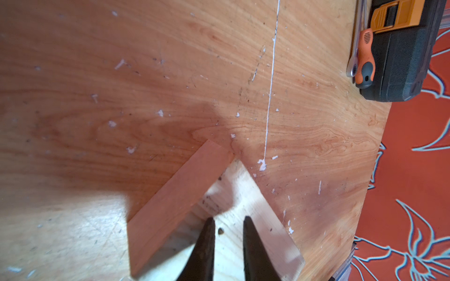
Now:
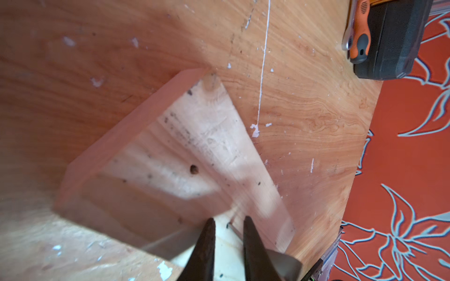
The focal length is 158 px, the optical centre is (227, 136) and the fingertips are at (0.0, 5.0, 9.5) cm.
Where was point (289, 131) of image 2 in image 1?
[295, 159]
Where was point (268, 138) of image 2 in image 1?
[275, 169]
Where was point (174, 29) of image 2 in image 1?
[192, 95]
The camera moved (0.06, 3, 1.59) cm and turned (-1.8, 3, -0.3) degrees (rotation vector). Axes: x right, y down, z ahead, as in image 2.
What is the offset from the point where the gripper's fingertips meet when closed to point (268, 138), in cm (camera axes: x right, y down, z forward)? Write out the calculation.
Same point in image 1: (275, 169)
Lens distortion: small, but non-square pixels can throw off triangulation
Depth ≈ 18.0 cm
Right of the camera = (x - centre x) × depth / focal length = (268 - 227) × 18.0 / 158 = 4.7 cm
Down from the camera = (y - centre y) × depth / focal length = (138 - 136) × 18.0 / 158 = 0.2 cm
Offset = (right, down, depth) - fingertips = (4.7, 0.2, 18.0) - (0.0, 5.0, 9.5) = (4.7, -4.8, 8.5) cm
Is that point where the fingertips would close? no
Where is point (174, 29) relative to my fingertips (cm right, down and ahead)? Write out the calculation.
Same point in image 1: (192, 95)
Lens distortion: small
Without the rotation = (192, 95) rotated by (1.8, -3, 0.3) degrees = (183, 89)
Disparity in y = 89 - 29 = 60 px
Pixels from centre = 89 - 136 = -47 px
Depth = (focal length × move down - pixels from centre × move ahead) / disparity = (158 × 3 - (-47) × 1.59) / 60 = (474 - (-74.73)) / 60 = 548.73 / 60 = 9.1 cm
Right of the camera ≈ -3.1 cm
Down from the camera ≈ -5.8 cm
Offset = (right, down, depth) - fingertips = (-3.1, -5.8, 9.1) - (0.0, 5.0, 9.5) = (-3.1, -10.8, -0.4) cm
Is that point where the fingertips would close? no
